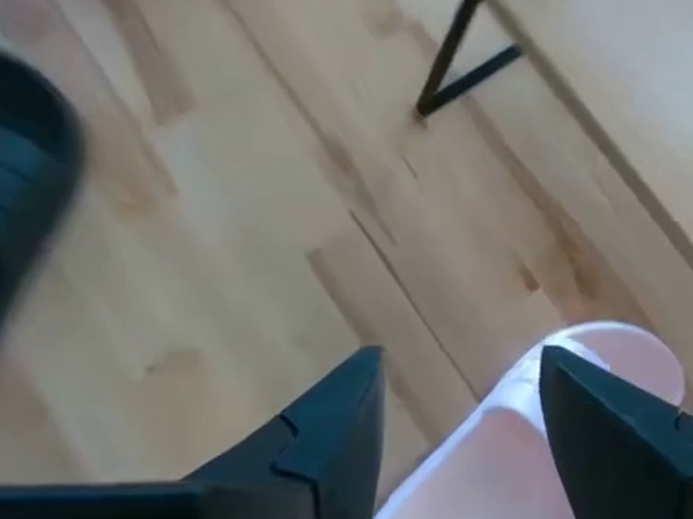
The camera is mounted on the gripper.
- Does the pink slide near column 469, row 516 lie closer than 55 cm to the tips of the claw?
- Yep
